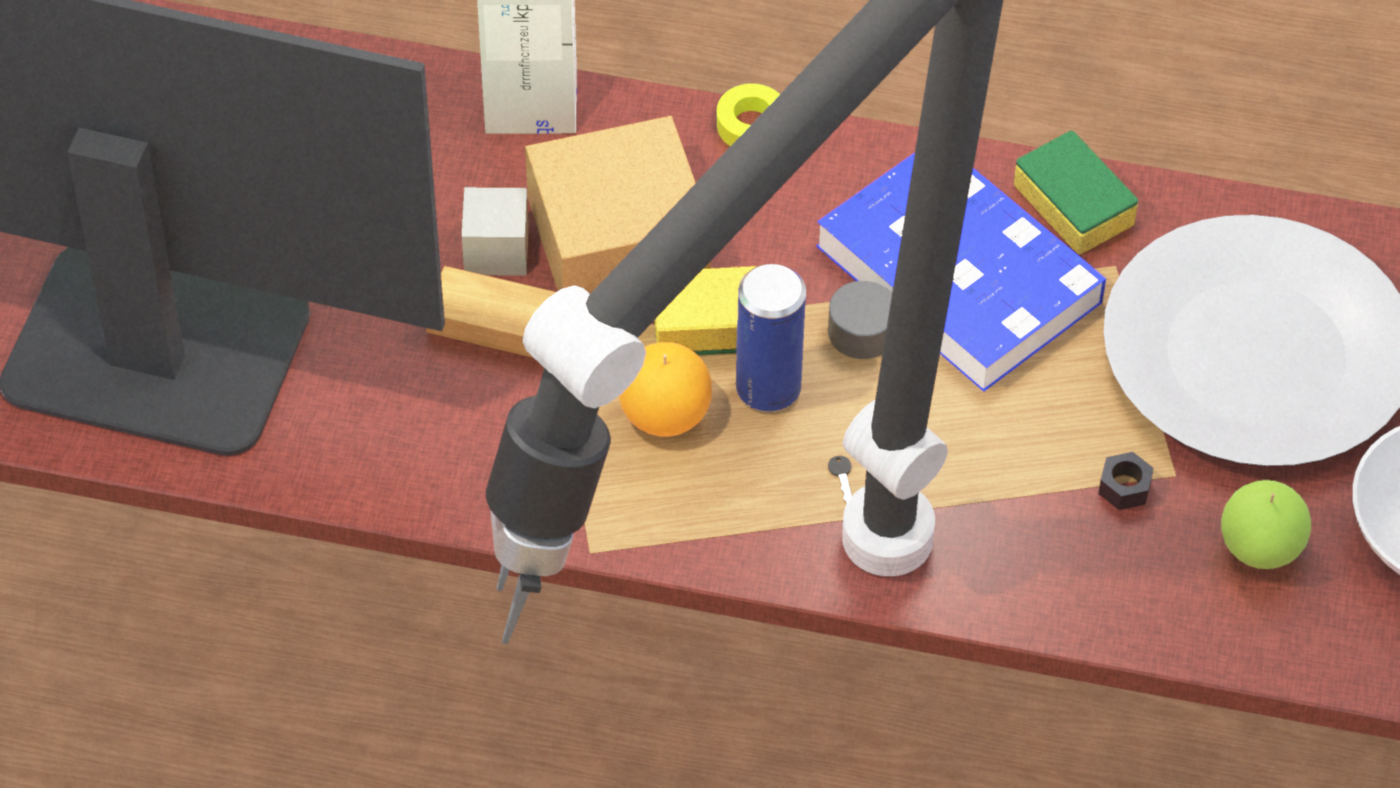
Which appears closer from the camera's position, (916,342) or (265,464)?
(916,342)

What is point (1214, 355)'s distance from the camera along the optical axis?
3.077 meters

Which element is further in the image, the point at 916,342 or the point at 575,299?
the point at 916,342

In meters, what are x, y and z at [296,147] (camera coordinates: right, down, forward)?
(-0.299, -0.182, 2.801)

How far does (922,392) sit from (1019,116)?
1.378 metres

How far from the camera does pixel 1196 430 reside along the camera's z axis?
3019 millimetres

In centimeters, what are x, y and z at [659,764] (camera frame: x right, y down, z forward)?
(-3.9, 35.6, 364.3)

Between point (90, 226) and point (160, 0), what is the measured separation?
1.468 feet

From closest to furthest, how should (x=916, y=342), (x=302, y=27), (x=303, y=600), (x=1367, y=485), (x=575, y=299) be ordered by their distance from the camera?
1. (x=575, y=299)
2. (x=916, y=342)
3. (x=1367, y=485)
4. (x=302, y=27)
5. (x=303, y=600)

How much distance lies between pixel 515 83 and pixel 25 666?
0.908 meters

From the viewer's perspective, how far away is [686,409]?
9.797ft

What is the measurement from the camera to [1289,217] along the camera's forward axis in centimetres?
316.7

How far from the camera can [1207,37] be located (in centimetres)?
419.0

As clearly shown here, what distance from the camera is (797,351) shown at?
2992mm

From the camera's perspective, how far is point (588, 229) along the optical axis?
3066mm

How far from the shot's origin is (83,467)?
118.52 inches

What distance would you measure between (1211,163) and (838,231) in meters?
1.073
